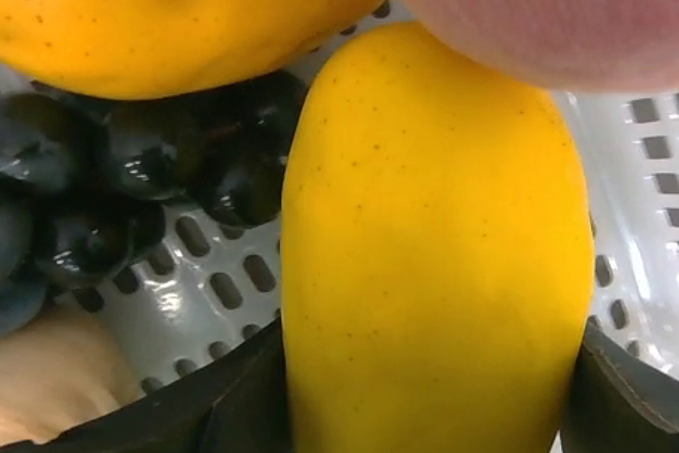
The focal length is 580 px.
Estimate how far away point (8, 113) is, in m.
0.111
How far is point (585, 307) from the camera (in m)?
0.110
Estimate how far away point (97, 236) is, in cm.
12.1
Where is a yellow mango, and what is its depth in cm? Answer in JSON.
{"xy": [434, 249], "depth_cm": 9.1}
